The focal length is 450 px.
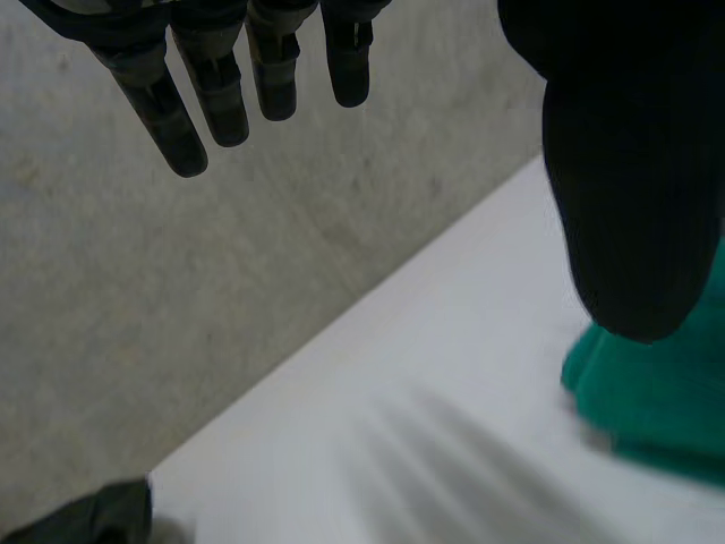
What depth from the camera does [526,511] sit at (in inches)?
9.02

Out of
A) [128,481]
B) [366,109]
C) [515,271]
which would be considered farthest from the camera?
[366,109]

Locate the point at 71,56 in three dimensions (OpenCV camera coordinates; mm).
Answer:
(-370, -279, 559)

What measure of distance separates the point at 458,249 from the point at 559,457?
39.8cm

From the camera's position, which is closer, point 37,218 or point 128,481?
point 128,481

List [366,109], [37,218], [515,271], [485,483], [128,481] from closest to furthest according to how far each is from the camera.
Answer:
[485,483] < [128,481] < [515,271] < [37,218] < [366,109]

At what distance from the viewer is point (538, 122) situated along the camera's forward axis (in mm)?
791

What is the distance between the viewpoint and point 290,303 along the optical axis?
67.5cm

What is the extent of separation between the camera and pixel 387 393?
1.330ft

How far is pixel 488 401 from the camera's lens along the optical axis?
0.315 meters

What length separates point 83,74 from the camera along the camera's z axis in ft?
1.851

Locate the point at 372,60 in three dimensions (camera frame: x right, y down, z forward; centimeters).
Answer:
(1.3, -33.2, 68.3)

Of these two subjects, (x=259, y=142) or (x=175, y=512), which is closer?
(x=175, y=512)

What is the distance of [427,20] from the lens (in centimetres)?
70.7

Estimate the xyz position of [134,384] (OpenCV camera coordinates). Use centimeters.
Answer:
(-31.9, 15.1, 61.4)

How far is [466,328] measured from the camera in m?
0.420

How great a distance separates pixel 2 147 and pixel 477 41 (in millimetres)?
704

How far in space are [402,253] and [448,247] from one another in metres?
0.092

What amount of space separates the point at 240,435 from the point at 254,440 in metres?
0.048

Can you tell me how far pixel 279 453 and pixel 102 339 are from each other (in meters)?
0.328

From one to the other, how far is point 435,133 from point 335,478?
56.5 cm

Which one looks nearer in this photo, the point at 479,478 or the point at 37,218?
the point at 479,478

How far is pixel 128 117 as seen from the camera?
23.00 inches
